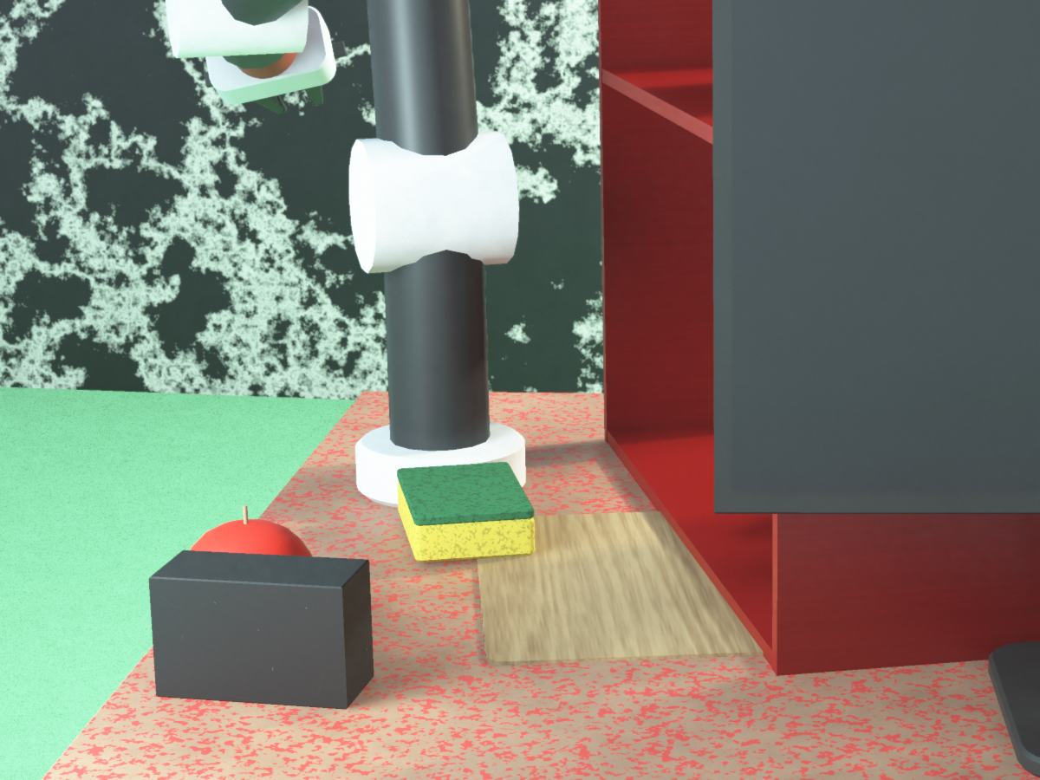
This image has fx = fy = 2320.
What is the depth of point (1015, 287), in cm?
110.1
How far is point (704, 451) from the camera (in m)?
1.621
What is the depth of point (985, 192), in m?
1.092
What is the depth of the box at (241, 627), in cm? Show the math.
Real span ~ 11.4 cm
Edges: (152, 623), (372, 635)
Apparent span = sqrt((372 - 152)**2 + (635 - 623)**2) = 220 px
Depth = focal length * real span / apparent span = 2320 * 11.4 / 220 = 120.2 cm
